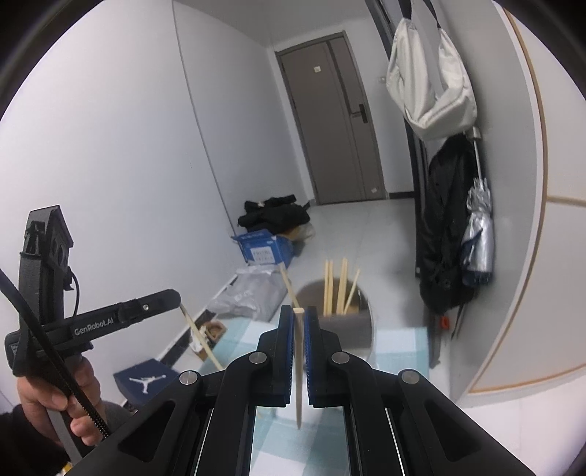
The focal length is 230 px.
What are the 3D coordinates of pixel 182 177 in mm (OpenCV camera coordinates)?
(-660, -441, 1097)

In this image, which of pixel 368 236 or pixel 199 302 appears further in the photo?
pixel 368 236

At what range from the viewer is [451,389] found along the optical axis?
53.9 cm

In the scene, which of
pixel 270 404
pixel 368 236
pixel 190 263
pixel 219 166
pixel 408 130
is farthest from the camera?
pixel 368 236

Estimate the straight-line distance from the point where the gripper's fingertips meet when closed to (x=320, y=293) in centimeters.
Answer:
17.7

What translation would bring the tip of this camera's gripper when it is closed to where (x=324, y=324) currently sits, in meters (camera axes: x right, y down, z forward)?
(0.032, 0.054, 0.157)

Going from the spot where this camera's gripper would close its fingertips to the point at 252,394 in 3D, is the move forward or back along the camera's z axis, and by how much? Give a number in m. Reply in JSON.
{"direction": "back", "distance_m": 0.063}

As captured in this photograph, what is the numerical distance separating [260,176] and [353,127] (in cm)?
117.9

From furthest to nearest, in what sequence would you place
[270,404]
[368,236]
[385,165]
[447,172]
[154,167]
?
[385,165] > [368,236] > [154,167] > [447,172] > [270,404]

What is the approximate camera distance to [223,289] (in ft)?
4.52

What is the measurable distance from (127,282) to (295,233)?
3.509 feet

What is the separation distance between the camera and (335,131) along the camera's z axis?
2200mm

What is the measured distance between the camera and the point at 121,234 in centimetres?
78.2

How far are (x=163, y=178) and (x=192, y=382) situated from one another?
1228 millimetres

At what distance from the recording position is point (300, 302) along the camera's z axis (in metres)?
0.30

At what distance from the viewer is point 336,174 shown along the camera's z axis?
2473mm

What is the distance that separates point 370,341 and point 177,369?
1092 millimetres

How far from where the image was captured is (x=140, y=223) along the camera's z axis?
2.882 feet

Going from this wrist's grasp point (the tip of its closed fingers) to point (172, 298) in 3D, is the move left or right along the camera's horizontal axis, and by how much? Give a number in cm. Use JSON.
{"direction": "left", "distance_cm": 11.8}

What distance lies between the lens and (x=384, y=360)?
0.34 m

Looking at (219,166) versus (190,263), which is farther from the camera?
(219,166)

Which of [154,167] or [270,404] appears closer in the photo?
[270,404]

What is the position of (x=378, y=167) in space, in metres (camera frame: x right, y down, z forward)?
(0.869, -0.959, 2.229)

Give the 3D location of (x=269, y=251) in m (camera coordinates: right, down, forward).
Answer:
(-0.199, -0.024, 1.501)

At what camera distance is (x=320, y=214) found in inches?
95.19

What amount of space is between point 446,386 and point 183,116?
184.9 cm

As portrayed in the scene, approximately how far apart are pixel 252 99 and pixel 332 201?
4.975 ft
